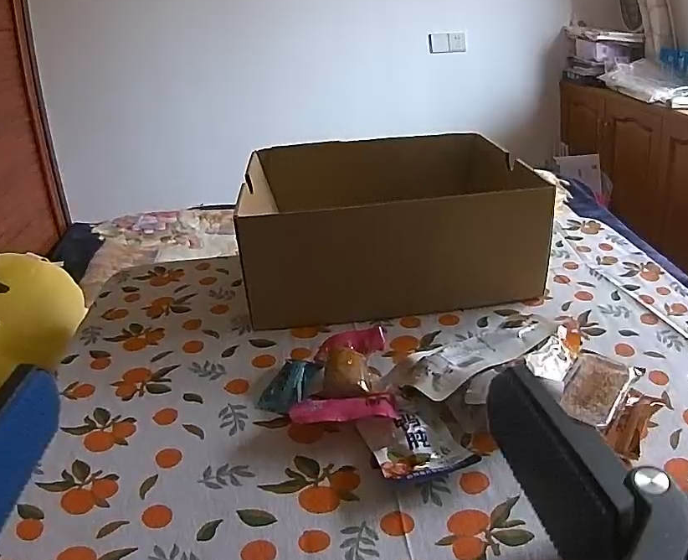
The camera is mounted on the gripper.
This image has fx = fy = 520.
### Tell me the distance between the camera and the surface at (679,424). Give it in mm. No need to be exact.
About 333 millimeters from the camera.

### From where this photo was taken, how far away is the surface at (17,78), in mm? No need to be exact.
Close to 996 millimeters.

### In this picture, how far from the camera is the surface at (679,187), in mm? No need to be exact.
1558 millimeters.

